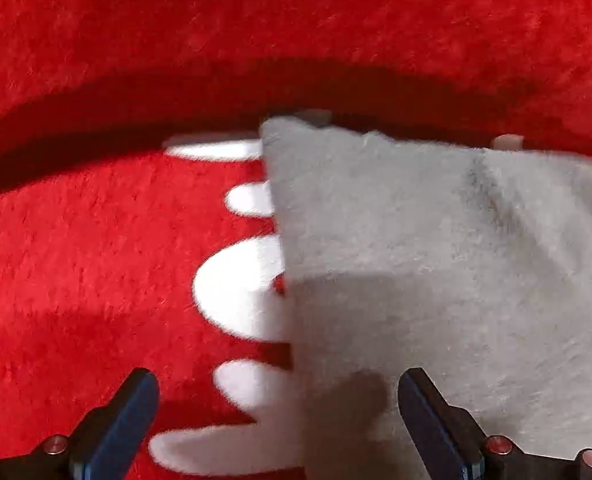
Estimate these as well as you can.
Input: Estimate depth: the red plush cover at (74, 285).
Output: Roughly 17.5 cm
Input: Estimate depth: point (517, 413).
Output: Roughly 15.3 cm
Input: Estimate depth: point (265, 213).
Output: Roughly 20.8 cm
